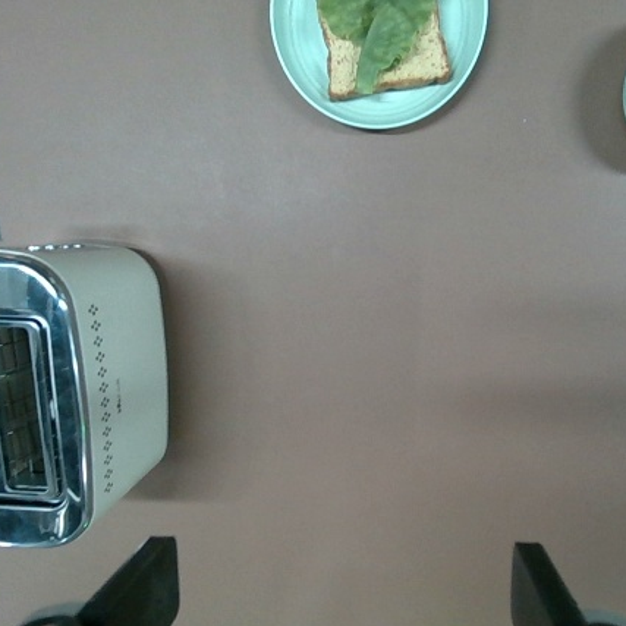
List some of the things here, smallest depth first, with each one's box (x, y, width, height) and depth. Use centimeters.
green leaf: [356, 0, 72, 95]; 50.1 cm
bread slice: [320, 6, 132, 95]; 52.1 cm
mint green plate: [270, 0, 218, 130]; 53.3 cm

